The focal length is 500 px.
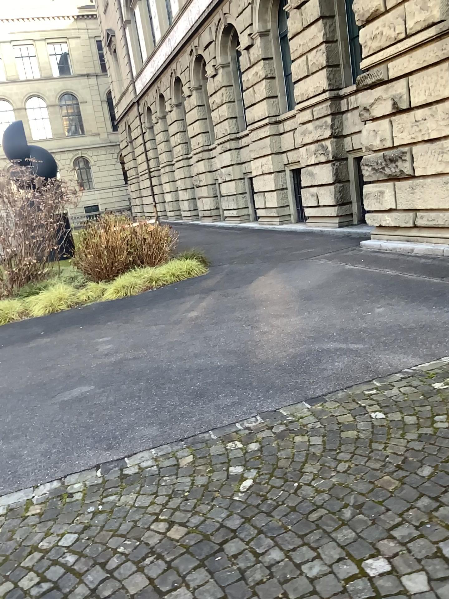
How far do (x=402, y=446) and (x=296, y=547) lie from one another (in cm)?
93

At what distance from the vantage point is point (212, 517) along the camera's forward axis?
2.44 meters

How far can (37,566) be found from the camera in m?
2.30

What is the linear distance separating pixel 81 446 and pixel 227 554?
5.13 feet

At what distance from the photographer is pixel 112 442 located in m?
3.40

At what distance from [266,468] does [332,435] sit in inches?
18.9

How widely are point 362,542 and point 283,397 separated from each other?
1574mm

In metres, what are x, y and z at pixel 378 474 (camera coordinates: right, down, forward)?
(0.79, 0.92, 2.54)

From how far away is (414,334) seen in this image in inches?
173

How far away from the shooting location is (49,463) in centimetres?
325

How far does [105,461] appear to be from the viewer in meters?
3.16

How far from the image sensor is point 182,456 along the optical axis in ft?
10.0

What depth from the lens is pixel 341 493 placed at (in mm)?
2441

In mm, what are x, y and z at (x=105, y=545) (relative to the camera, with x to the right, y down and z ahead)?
(-559, 1192, 2371)

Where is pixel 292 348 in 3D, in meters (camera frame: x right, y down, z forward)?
(0.63, 0.51, 4.61)

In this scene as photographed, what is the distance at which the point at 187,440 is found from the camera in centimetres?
326

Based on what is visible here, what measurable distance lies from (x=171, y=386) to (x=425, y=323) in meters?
2.40
